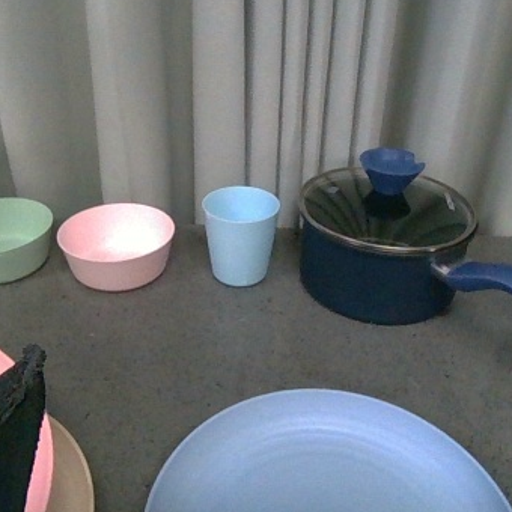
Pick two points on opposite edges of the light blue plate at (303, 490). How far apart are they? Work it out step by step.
Real size ≈ 21.7 cm
Opposite edges: (151, 492), (500, 492)
Size in the image = 500 - 151 = 349 px
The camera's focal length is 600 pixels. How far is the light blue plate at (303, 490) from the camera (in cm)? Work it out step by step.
Distance = focal length * real size / size in the image = 600 * 21.7 / 349 = 37.3 cm
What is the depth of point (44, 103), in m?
0.656
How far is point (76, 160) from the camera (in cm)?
70.8
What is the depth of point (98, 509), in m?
0.383
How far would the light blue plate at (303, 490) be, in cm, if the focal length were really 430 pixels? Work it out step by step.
Distance = focal length * real size / size in the image = 430 * 21.7 / 349 = 26.7 cm
